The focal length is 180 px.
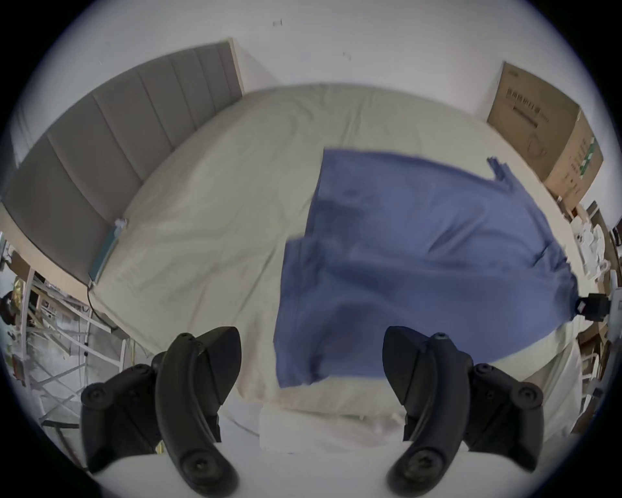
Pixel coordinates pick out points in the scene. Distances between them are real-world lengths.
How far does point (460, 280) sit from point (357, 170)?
227 millimetres

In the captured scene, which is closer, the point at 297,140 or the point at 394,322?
the point at 394,322

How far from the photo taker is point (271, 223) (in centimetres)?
23.5

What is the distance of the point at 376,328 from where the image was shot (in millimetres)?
162

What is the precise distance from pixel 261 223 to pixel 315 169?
0.133 meters

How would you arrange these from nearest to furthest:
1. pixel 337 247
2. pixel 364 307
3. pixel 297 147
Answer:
1. pixel 364 307
2. pixel 337 247
3. pixel 297 147

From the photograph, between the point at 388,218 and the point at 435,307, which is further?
the point at 388,218

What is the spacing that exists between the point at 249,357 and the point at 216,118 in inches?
31.62

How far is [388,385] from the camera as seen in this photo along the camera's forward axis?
0.443ft

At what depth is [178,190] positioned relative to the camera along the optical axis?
0.307 meters

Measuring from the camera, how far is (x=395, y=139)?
0.340 m

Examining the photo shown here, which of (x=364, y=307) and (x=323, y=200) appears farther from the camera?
(x=323, y=200)

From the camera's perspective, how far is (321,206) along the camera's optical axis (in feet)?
0.797

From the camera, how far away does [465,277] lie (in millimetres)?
178

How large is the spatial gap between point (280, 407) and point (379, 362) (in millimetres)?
103

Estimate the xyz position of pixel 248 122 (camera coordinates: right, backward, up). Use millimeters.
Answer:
(-189, -449, 385)

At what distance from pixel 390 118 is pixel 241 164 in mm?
426

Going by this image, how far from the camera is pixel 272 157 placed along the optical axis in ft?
1.048

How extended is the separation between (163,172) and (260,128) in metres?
0.294

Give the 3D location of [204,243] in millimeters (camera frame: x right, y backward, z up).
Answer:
(-146, -227, 8)

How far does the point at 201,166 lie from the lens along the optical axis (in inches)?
13.37

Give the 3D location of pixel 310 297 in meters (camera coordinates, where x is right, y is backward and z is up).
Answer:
(-0.001, -0.181, -0.048)

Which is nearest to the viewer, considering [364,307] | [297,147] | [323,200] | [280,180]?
[364,307]
